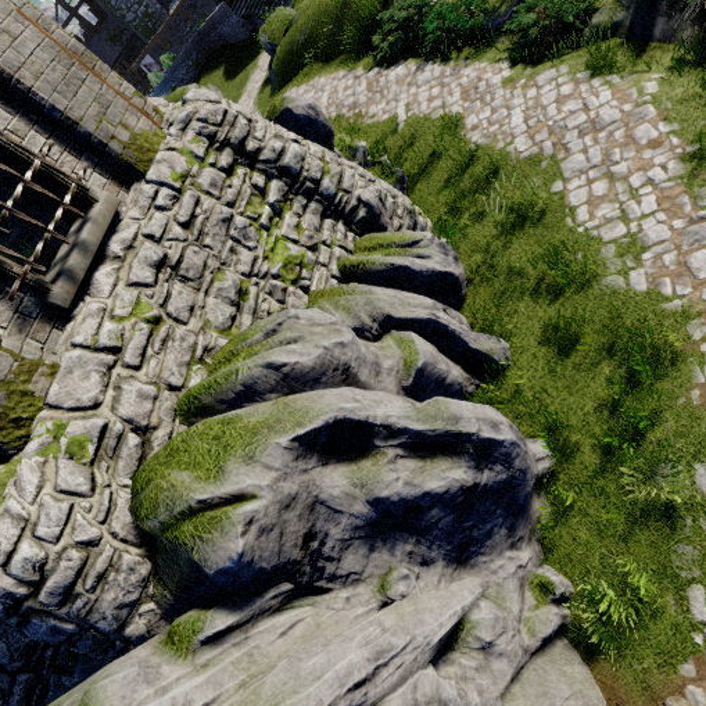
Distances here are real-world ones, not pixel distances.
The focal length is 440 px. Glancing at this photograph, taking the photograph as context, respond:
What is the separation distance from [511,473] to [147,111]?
7082 millimetres

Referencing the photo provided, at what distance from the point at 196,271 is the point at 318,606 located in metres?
4.17

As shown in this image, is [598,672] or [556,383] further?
[556,383]

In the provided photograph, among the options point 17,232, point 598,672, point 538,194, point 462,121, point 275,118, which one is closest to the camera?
point 598,672

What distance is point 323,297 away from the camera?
272 inches

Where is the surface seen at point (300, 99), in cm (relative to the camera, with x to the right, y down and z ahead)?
(-103, -497, 839)

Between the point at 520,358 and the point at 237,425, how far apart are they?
4.73 m

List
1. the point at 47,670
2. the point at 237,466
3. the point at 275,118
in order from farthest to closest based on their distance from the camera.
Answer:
the point at 275,118 > the point at 47,670 > the point at 237,466

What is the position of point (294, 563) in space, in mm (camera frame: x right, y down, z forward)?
(-538, 1914, 4140)

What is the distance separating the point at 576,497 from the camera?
5792 millimetres

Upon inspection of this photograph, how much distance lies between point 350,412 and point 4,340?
341 centimetres

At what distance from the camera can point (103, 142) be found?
552 centimetres

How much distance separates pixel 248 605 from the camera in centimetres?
392

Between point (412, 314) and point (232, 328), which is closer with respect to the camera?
point (232, 328)

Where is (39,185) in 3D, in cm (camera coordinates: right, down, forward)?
(-372, -200, 504)

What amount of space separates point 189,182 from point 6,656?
6.52m

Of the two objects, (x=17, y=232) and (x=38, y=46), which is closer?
(x=38, y=46)

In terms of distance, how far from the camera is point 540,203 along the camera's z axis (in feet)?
26.5

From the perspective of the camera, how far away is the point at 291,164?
7.27 metres

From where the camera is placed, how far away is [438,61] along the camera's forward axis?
1211cm

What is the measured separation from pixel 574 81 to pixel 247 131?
662cm

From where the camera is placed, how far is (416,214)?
30.2 feet

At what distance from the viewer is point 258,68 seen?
2390 cm
